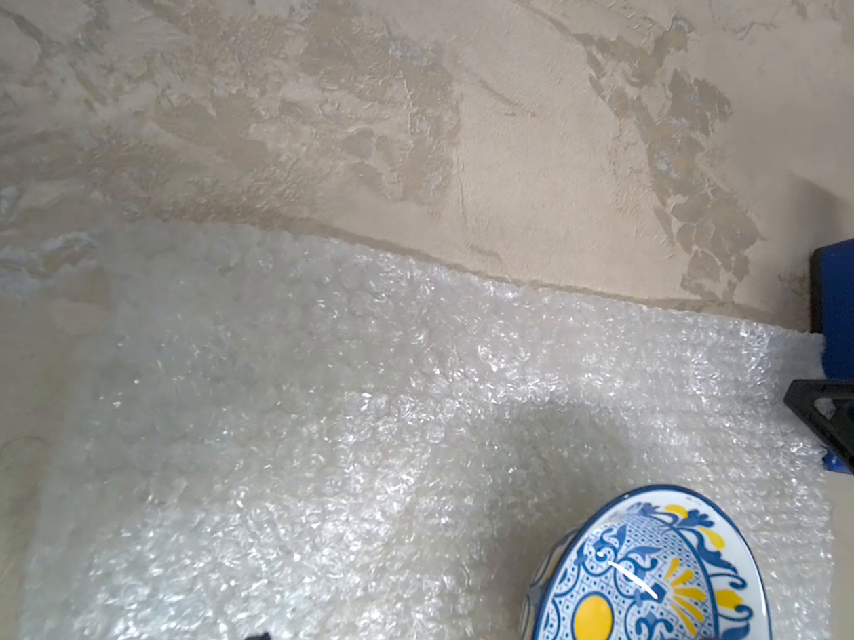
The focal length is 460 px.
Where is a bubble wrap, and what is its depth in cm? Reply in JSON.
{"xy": [347, 422], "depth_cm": 17.5}
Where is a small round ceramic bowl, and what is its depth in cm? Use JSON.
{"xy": [646, 583], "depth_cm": 21.7}
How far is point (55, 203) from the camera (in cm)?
14.3
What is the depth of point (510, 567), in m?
0.199
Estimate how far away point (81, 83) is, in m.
0.149
